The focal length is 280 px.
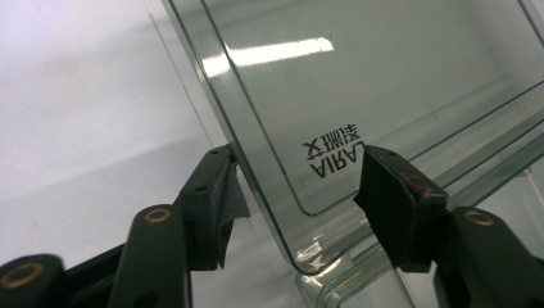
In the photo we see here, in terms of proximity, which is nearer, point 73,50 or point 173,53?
point 73,50

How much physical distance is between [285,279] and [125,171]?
85 mm

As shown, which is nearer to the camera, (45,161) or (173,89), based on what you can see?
(45,161)

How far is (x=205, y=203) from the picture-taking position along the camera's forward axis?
0.236ft

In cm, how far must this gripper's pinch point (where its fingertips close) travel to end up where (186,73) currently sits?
7.8

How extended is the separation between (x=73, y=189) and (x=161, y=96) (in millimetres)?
56

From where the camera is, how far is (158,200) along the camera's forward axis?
0.119 meters

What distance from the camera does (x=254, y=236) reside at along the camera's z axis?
128 mm

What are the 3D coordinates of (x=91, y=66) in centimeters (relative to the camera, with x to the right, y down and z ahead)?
(-8.2, -4.0, 12.5)

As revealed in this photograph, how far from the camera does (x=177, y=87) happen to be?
143mm

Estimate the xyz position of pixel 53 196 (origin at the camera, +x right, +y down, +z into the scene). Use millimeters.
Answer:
(-80, 16, 101)

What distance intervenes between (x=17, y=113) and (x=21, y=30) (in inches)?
1.54

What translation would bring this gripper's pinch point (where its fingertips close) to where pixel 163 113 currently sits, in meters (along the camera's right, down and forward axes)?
(-0.062, -0.027, 0.021)

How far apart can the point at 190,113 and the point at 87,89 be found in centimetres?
4.5

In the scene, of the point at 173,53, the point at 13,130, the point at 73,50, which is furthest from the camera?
the point at 173,53

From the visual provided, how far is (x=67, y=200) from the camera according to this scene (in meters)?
0.103

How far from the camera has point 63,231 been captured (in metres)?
0.099

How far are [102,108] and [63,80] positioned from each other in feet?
0.060

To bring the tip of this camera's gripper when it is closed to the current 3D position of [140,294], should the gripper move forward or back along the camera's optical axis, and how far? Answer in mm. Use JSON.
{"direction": "back", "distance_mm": 68}

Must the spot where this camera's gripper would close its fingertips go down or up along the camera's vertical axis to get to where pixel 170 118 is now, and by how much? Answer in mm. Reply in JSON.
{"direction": "up", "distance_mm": 25}

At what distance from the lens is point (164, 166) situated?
126 mm

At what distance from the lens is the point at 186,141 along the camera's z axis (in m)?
0.135

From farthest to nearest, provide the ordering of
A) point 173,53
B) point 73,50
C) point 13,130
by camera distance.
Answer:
point 173,53 > point 73,50 > point 13,130

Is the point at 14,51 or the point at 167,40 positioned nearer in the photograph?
the point at 14,51

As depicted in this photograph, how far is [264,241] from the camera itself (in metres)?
0.131

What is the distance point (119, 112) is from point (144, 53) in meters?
0.036

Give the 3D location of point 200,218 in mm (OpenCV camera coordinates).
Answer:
(-19, 17, 73)
